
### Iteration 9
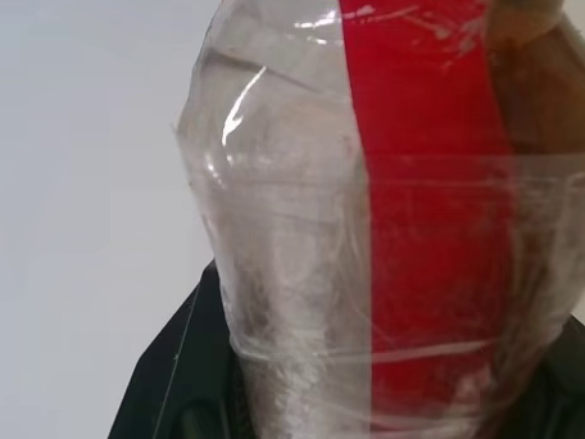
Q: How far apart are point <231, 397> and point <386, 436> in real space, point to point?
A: 0.021 m
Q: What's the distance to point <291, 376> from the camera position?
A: 0.064 m
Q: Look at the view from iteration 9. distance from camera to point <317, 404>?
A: 0.065 m

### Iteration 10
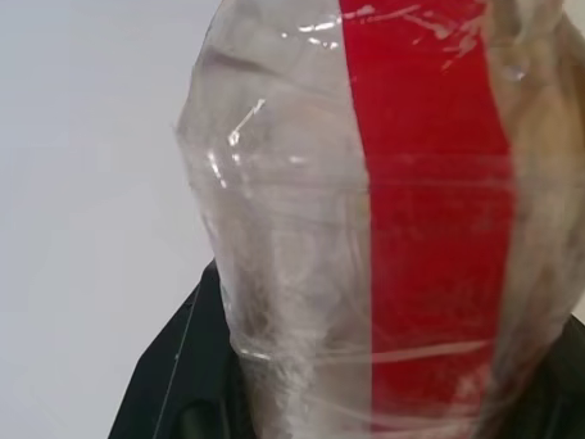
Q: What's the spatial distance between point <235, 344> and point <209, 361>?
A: 0.005 m
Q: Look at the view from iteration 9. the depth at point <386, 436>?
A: 0.066 m
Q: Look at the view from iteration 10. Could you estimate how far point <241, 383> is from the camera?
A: 0.067 m
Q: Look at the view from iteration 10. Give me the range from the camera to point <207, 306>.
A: 0.072 m
